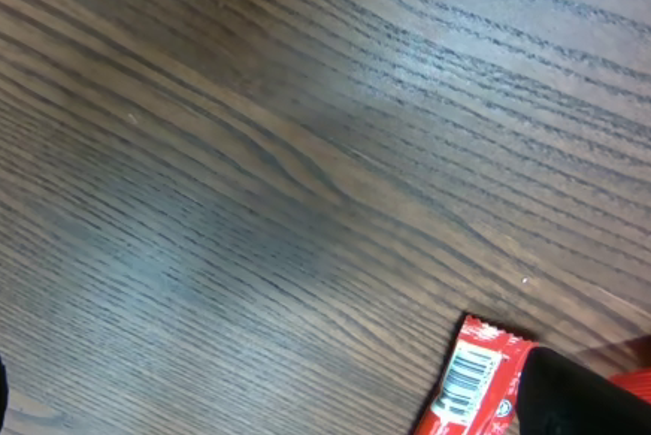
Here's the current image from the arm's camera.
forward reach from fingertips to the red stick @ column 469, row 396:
0.067 metres
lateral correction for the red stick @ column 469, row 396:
right
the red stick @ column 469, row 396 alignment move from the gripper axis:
right: 0.086 metres, down: 0.080 metres
